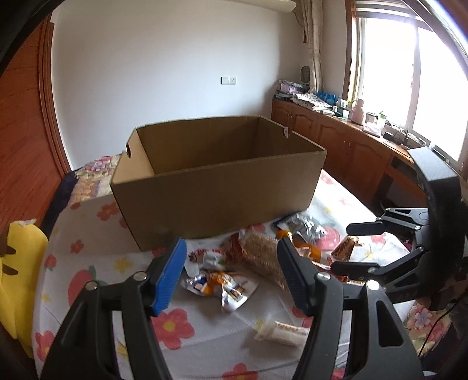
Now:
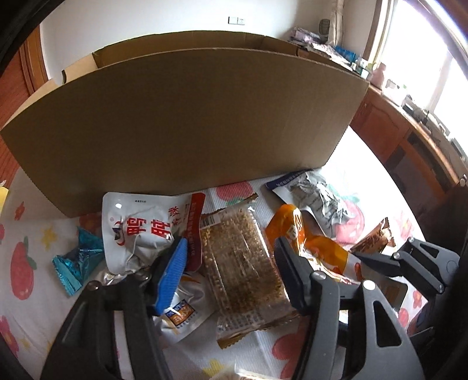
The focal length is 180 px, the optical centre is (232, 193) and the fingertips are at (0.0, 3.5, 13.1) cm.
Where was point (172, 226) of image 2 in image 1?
[224, 249]
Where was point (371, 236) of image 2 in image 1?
[342, 243]
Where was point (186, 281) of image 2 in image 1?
[235, 276]
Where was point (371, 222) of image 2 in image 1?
[343, 235]
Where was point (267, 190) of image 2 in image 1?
[273, 226]
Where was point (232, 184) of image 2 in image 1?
[253, 226]
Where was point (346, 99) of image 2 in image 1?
[312, 168]
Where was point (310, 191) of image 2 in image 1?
[299, 223]
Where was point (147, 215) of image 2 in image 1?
[207, 248]
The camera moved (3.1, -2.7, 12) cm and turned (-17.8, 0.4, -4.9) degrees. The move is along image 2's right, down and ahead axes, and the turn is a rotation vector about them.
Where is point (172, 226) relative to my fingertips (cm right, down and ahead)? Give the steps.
Match in image 1: (224, 249)
Lens distortion: small
Corrected for the turn = (224, 249) rotated by (17.8, -0.4, 4.9) degrees = (221, 191)
Shift in x = 221 - 172 = 49 px
Pixels from centre = 221 - 232 = -11 px
Depth = (focal length * move right - pixels from centre * move ahead) / shift = (180 * 3.1 - (-11) * 12) / 49 = (558 - (-132)) / 49 = 690 / 49 = 14.1 cm
Right of the camera ≈ -4.9 cm
Down from the camera ≈ 2.7 cm
From the fingertips = (right, down, depth) - fingertips = (-4.9, 2.7, 14.1) - (0.0, 3.5, 13.1) = (-4.9, -0.8, 1.0) cm
Between the fingers? maybe
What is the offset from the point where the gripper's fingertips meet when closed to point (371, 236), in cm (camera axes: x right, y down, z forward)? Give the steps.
Match in image 1: (342, 243)
Lens distortion: too large to triangulate
Estimated depth ≈ 13.4 cm
Right of the camera ≈ 13.6 cm
Down from the camera ≈ 4.2 cm
From the fingertips = (right, down, depth) - fingertips = (13.6, 4.2, 13.4) - (0.0, 3.5, 13.1) = (13.6, 0.7, 0.3) cm
Between the fingers? no
